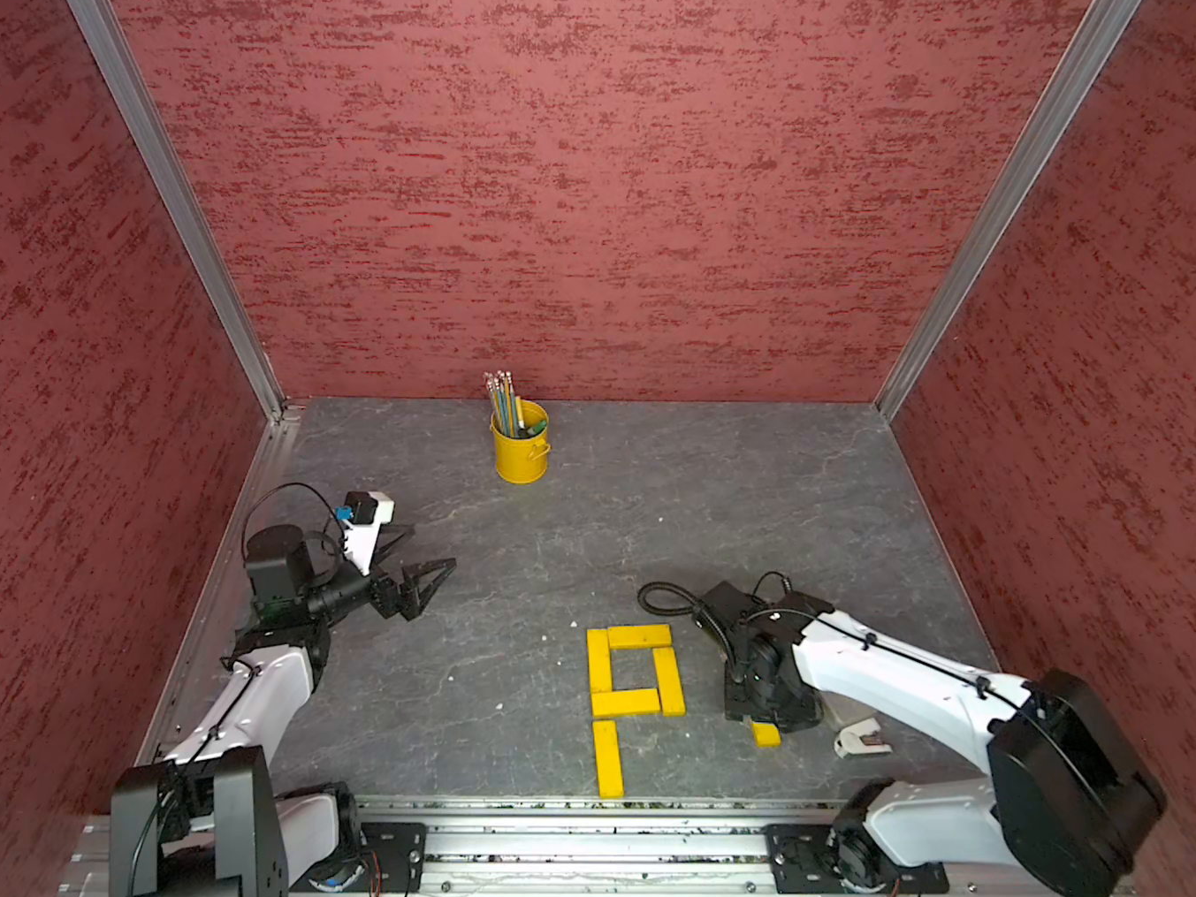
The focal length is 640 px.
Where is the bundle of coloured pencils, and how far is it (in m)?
(504, 404), 1.039 m
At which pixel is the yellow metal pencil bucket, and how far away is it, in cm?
(520, 459), 105.9 cm
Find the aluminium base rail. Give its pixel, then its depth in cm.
(672, 865), 76.5 cm
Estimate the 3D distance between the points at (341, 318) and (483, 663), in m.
0.641
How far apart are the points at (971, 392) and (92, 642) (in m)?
1.306
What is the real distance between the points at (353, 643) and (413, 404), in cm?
48.7
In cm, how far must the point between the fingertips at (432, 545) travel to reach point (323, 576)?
14.3
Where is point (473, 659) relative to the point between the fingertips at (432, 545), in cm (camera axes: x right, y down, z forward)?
4.2, 17.4, 8.7
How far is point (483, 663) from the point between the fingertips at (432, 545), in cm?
20.7
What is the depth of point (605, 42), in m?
0.783
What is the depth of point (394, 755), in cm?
83.1
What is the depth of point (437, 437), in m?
1.190
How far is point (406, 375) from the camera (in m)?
1.221
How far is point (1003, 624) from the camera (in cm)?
95.7
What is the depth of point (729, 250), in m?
1.005
